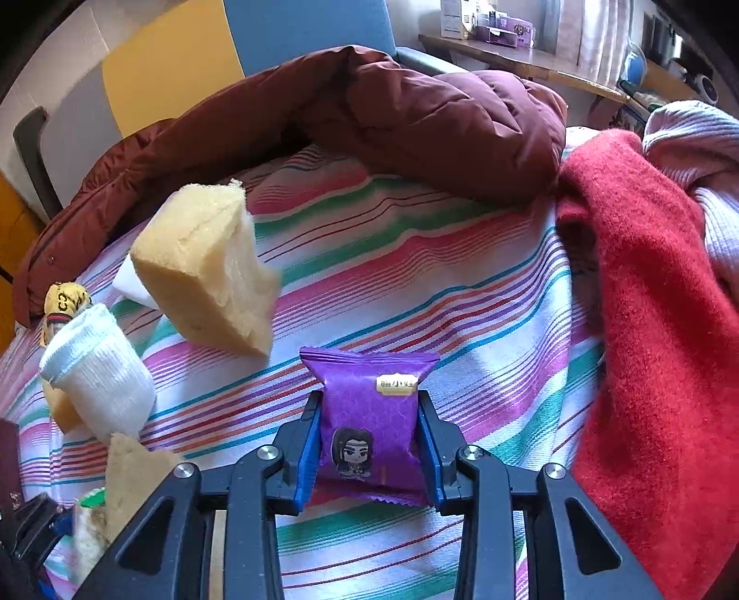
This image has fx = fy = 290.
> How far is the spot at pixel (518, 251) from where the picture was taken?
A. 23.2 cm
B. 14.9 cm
B
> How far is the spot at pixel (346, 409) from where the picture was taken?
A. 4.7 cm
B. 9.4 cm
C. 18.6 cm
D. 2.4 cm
B
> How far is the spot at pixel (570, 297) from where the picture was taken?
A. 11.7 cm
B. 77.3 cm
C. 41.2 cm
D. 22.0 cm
A
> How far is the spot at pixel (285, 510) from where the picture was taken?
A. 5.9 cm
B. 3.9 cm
A
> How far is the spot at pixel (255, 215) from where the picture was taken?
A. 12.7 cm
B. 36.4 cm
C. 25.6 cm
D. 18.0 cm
D
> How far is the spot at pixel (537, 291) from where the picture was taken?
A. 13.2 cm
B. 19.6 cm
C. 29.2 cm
A
